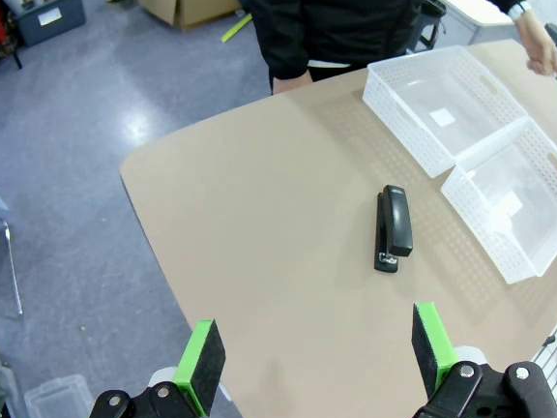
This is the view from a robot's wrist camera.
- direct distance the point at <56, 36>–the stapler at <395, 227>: 2714 millimeters
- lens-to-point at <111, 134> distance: 1611 millimeters
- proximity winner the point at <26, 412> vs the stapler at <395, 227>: the stapler at <395, 227>
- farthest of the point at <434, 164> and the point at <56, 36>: the point at <56, 36>
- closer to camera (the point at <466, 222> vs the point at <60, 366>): the point at <466, 222>
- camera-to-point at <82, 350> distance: 1118 millimeters
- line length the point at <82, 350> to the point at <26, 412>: 372 millimeters
